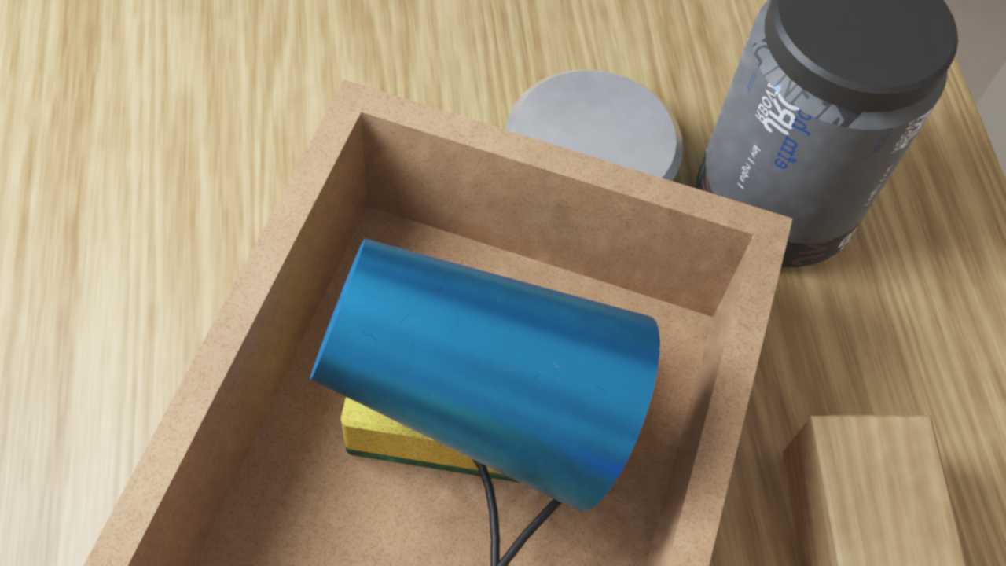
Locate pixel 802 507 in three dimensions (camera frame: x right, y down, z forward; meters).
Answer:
(0.125, 0.093, 0.464)

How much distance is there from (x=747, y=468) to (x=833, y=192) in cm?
12.5

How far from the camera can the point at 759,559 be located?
46.6 cm

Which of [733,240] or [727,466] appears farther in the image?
[733,240]

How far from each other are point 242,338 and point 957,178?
37.4 cm

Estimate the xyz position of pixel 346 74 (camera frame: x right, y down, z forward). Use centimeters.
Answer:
(-8.2, -10.9, 58.0)

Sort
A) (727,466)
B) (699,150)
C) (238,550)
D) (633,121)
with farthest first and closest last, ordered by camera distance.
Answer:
(699,150) → (633,121) → (238,550) → (727,466)

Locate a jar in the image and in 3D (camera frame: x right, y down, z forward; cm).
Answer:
(827, 112), at (12.8, -6.7, 44.0)

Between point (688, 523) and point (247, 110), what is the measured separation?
31.1 cm

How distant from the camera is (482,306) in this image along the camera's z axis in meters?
0.379

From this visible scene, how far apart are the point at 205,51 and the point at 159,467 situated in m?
0.268

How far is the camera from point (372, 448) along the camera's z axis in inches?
18.20

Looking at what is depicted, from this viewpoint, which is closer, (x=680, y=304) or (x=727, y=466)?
(x=727, y=466)

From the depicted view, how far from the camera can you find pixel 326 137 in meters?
0.467

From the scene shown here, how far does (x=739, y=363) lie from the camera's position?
1.401ft

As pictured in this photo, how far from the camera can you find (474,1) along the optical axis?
612mm

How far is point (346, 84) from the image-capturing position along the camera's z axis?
0.482m

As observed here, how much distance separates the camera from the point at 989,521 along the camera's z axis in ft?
1.581
